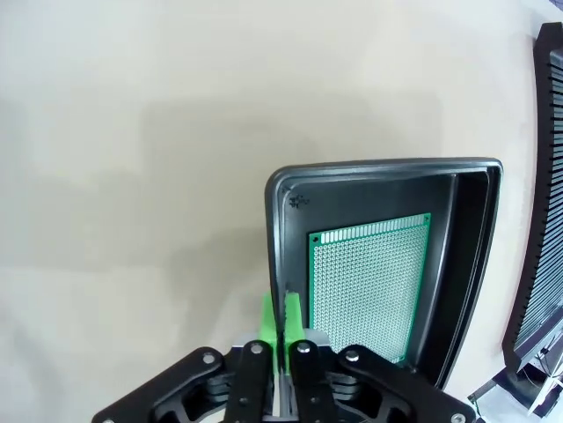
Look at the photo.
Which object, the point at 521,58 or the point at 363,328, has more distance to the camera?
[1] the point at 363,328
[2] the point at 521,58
2
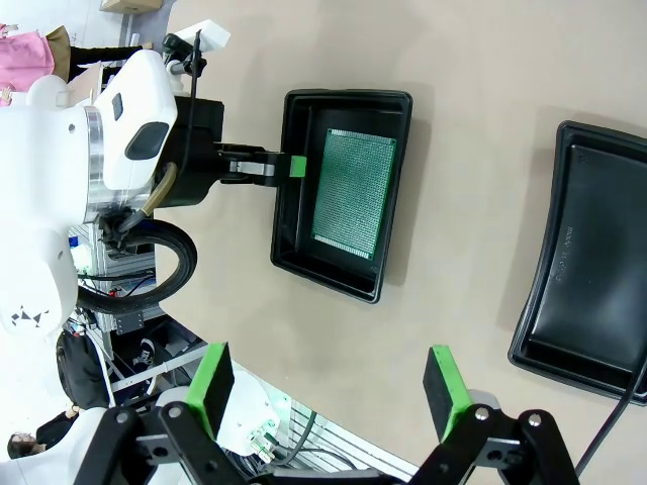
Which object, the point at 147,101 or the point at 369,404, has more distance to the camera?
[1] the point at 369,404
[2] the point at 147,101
1
